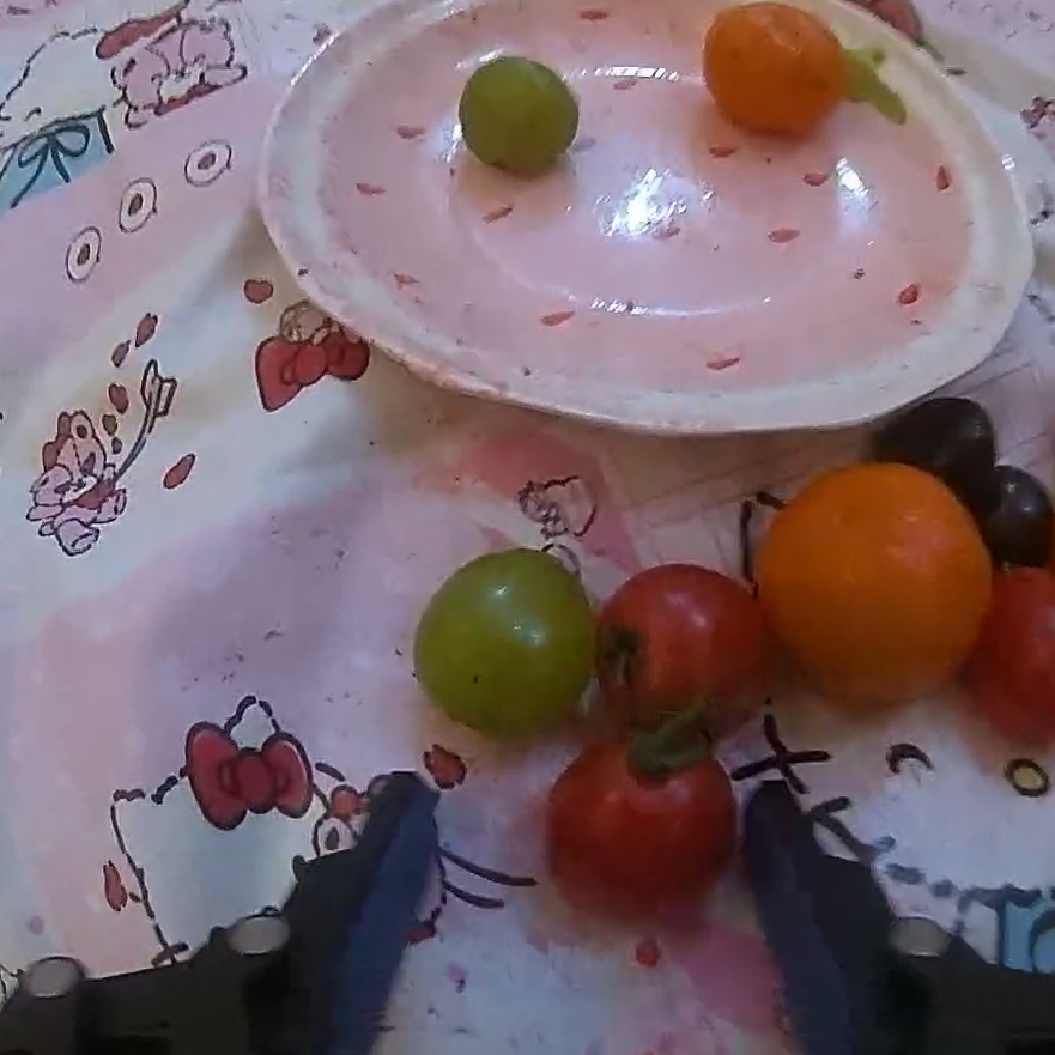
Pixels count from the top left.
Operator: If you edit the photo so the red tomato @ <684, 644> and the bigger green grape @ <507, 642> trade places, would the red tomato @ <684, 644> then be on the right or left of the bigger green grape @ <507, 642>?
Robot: left
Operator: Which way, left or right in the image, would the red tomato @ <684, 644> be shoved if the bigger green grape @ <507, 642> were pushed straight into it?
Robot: right
